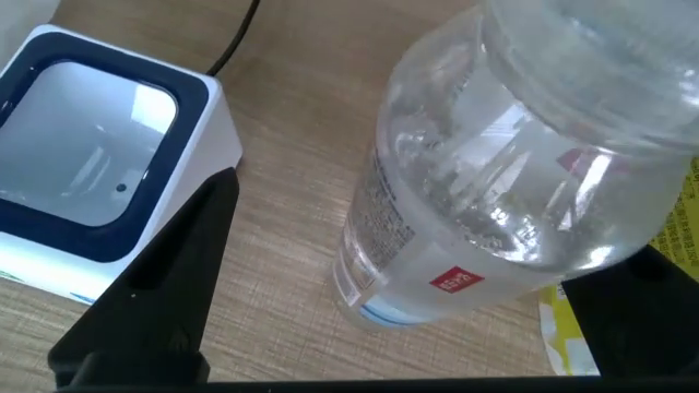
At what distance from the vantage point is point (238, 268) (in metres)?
0.182

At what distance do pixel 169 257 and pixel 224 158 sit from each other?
0.098 meters

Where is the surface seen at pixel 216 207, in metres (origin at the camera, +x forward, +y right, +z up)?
(0.099, -0.036, -0.004)

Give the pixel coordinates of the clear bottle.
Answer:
(490, 187)

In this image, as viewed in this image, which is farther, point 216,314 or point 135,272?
point 216,314

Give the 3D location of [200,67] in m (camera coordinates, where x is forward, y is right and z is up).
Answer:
(0.231, -0.094, 0.083)

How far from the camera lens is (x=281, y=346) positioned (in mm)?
170

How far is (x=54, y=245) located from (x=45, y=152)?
0.038 metres

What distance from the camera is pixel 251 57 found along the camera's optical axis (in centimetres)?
23.6

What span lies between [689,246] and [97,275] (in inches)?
8.69

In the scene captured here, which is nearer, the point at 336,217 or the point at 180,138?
the point at 180,138

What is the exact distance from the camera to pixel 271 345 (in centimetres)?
17.0

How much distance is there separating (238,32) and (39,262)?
0.163m

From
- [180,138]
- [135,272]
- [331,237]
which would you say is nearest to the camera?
[135,272]

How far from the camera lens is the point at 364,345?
0.572 ft

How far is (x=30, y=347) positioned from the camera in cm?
15.9

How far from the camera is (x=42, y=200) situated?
0.131 metres

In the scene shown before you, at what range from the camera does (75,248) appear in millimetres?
127
